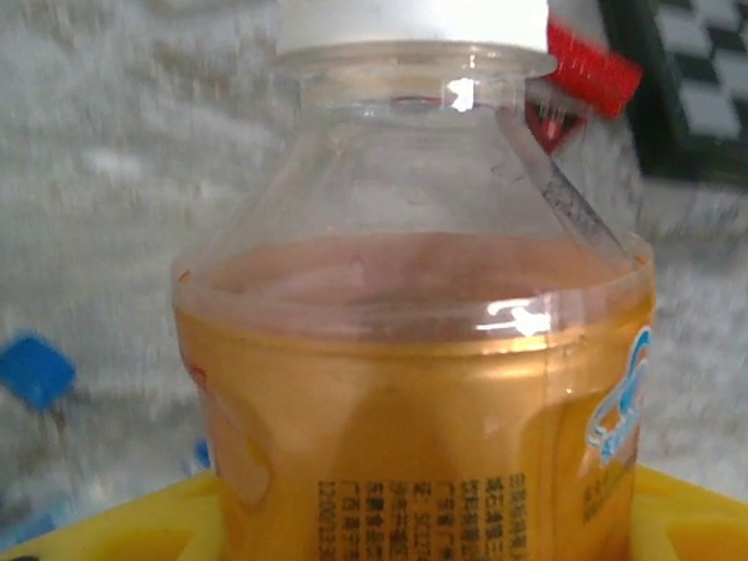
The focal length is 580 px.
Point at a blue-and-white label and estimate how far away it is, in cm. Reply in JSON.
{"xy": [612, 425], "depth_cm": 5.9}
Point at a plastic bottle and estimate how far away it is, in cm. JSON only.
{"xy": [414, 330], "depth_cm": 5.0}
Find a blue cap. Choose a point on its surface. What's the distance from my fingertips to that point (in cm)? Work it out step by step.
Where the fingertips would meet: at (422, 497), depth ≈ 9.3 cm
Blue cap: at (28, 365), depth ≈ 23.8 cm
Ahead = object depth − fingertip depth = 23.8 − 9.3 = 14.5 cm
Right of the fingertips ≈ -16.0 cm
Down from the fingertips ≈ 0.1 cm
Total distance = √(ahead² + right² + down²) = √(14.5² + (-16.0)² + 0.1²) = 21.6 cm
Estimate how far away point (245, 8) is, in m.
0.41
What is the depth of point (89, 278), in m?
0.30
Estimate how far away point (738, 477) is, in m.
0.34
